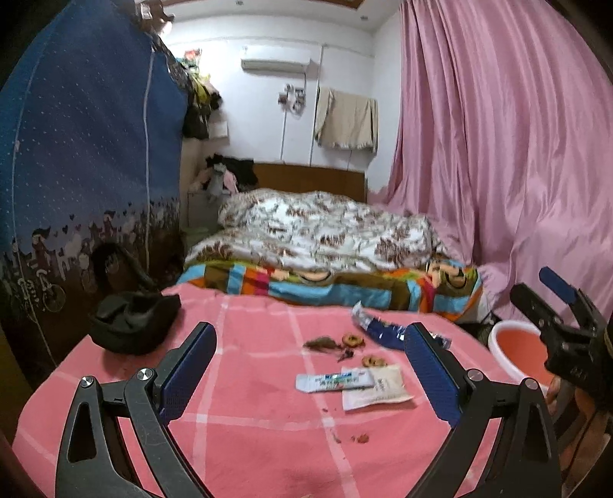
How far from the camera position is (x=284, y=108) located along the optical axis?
2.325 metres

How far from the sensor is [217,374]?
209mm

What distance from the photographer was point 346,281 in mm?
713

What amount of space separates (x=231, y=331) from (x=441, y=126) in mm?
1632

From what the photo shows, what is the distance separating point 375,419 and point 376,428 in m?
0.010

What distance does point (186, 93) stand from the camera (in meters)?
1.394

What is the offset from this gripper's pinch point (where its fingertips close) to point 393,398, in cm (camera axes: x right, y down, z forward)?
(8.2, 9.8, 5.3)

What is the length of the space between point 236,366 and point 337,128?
2.728 meters

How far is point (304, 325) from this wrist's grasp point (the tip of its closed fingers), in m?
0.208

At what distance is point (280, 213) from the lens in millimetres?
1339

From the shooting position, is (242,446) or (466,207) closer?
(242,446)

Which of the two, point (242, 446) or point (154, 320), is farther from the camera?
point (154, 320)

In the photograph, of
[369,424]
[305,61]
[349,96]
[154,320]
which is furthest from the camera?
[349,96]

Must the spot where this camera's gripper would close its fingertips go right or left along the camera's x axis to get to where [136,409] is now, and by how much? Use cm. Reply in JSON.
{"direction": "left", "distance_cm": 5.1}

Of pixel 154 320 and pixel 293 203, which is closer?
pixel 154 320

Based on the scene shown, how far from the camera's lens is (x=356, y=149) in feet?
8.422

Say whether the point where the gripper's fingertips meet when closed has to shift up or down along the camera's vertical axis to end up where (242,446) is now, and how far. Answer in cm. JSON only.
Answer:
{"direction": "down", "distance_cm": 11.0}

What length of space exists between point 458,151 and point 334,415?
150.2 centimetres

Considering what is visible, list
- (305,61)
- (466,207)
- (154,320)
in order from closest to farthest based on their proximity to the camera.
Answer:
1. (154,320)
2. (466,207)
3. (305,61)

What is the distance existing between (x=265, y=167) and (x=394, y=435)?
2.616 meters

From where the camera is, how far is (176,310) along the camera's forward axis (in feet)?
0.961

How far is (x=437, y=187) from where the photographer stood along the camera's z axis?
1452 millimetres

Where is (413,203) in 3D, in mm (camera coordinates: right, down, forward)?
(804, -413, 1615)

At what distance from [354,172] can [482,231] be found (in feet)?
6.132

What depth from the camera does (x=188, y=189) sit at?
1.959m

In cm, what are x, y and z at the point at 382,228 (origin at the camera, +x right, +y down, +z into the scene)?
(43.2, -17.1, 130.1)

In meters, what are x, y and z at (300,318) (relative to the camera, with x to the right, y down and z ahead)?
(-0.010, 0.090, 0.345)
